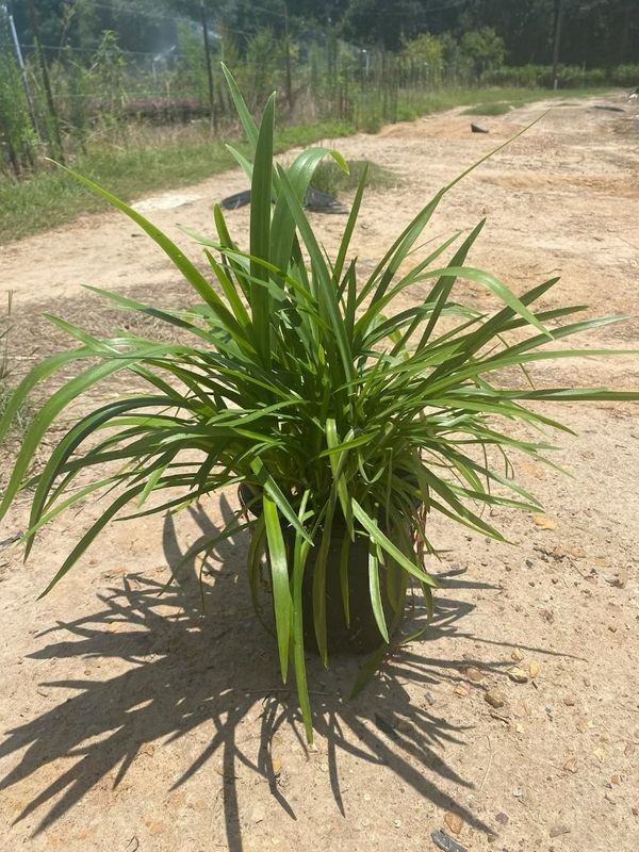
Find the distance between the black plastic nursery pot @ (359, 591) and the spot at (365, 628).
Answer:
0.2 ft.
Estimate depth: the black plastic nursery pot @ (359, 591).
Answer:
5.6 ft.
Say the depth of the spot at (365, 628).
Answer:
5.6 ft.
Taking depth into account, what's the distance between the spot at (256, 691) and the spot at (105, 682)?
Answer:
0.8 ft.
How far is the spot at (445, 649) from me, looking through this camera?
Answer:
5.7 ft.
